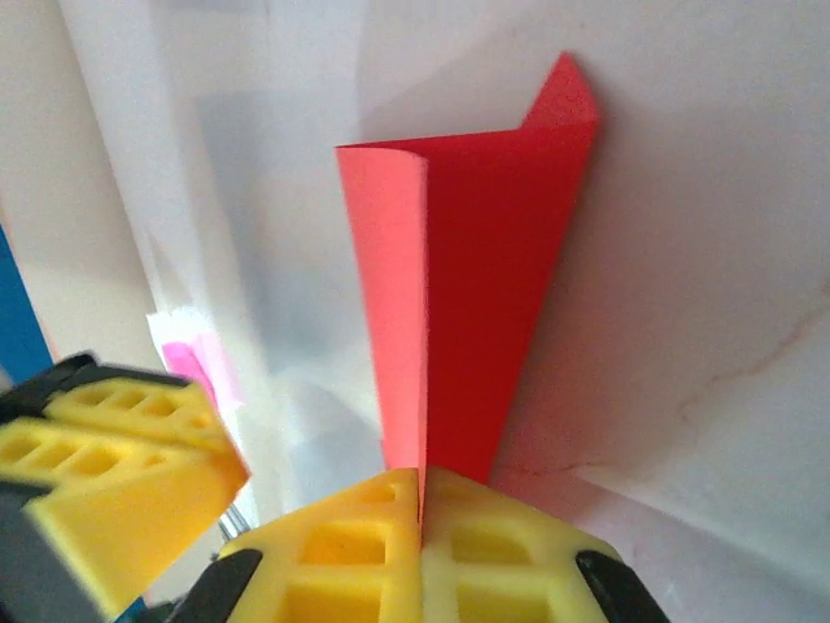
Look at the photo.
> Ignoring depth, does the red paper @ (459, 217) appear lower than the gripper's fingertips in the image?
No.
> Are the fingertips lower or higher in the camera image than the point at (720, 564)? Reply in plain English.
In the camera image, the fingertips appear higher than the point at (720, 564).
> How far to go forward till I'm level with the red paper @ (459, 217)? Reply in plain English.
0.009 metres from the fingertips.
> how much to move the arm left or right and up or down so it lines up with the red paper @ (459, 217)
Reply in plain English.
The move is 0.006 metres to the right and 0.050 metres up.
